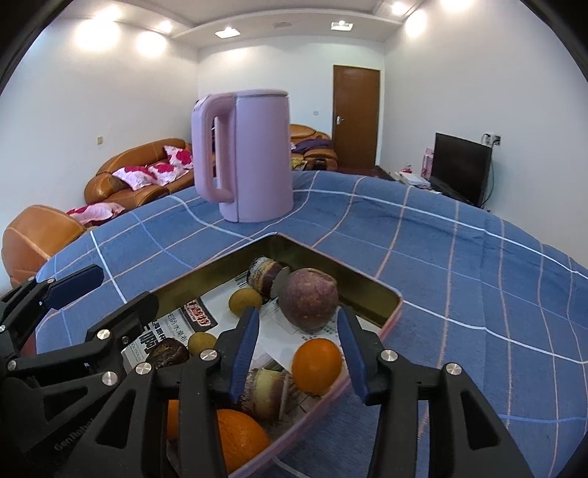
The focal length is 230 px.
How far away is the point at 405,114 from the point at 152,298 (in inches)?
135.42

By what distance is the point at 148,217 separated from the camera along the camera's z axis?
325mm

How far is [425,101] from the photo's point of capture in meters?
1.831

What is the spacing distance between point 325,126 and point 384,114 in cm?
113.6

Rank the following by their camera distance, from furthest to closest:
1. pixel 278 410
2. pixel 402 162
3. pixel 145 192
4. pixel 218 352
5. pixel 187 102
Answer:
pixel 187 102
pixel 402 162
pixel 145 192
pixel 278 410
pixel 218 352

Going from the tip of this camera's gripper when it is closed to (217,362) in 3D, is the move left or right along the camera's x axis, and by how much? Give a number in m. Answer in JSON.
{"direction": "left", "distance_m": 0.029}

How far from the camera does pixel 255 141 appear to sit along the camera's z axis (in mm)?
295

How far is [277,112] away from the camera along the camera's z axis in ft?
0.946

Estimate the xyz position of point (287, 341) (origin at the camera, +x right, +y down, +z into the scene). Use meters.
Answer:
(-0.007, 0.072, 0.176)

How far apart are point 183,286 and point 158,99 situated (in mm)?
3789

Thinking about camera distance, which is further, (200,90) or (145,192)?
(200,90)

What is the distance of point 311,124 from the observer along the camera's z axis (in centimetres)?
361.0

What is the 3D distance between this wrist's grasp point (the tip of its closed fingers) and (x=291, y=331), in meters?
0.063

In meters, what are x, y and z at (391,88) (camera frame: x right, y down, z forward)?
(1.588, -2.765, 2.785)

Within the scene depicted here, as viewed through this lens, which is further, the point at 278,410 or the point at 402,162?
the point at 402,162

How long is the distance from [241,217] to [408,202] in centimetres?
27.0

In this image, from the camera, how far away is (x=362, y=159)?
3.902m

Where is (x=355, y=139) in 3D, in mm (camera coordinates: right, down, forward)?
(1089, -2104, 3711)

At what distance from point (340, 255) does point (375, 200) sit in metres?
0.134

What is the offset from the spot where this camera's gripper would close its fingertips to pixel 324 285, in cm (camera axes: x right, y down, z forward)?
(2.0, -1.3, 3.6)

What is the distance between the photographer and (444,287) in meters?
0.223

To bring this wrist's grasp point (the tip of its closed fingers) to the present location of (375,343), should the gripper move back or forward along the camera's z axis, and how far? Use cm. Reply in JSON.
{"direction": "back", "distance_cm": 4.7}

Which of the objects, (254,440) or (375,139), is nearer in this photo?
(254,440)

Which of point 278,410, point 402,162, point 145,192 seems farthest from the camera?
point 402,162

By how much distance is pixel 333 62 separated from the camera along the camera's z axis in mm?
2928

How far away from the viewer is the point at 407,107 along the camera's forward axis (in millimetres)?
2360

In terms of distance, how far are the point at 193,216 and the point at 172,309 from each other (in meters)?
0.235
